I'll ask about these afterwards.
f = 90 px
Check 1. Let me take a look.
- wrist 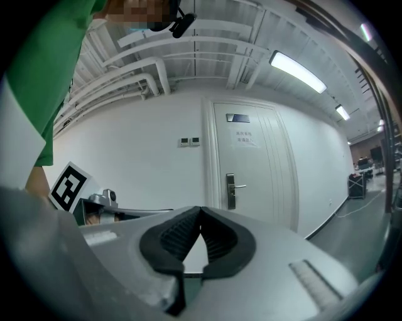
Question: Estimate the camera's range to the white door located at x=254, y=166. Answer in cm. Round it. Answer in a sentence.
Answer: That's 88 cm.

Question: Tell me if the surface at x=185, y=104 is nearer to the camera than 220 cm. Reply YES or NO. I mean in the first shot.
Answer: YES

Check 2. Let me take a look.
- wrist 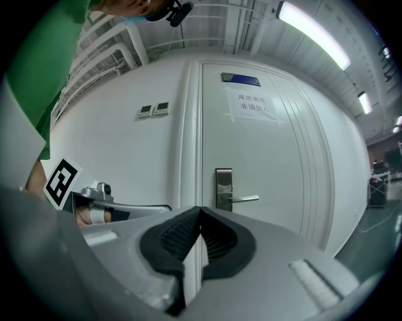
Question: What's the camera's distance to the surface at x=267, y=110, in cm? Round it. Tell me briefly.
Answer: Maybe 47 cm.

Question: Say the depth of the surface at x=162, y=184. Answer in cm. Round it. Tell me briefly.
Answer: Close to 39 cm.

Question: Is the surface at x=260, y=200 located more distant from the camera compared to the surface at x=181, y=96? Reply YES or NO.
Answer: NO

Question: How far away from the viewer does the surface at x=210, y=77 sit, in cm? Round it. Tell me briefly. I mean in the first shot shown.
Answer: Around 104 cm.

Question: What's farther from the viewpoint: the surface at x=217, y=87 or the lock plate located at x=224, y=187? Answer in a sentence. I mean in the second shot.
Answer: The surface at x=217, y=87 sits farther back.

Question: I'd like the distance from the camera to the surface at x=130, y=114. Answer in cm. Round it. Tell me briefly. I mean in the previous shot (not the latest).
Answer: Around 96 cm.

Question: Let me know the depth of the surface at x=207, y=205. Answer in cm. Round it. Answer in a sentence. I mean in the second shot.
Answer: Its depth is about 37 cm.

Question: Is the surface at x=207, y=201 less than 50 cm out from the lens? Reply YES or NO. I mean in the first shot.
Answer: NO

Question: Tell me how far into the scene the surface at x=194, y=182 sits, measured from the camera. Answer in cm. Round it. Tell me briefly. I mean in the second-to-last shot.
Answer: Close to 82 cm.

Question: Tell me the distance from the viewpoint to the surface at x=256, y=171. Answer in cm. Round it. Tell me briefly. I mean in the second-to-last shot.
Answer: 87 cm.

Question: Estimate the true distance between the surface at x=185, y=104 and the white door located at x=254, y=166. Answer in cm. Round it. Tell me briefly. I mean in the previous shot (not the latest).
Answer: Just about 102 cm.

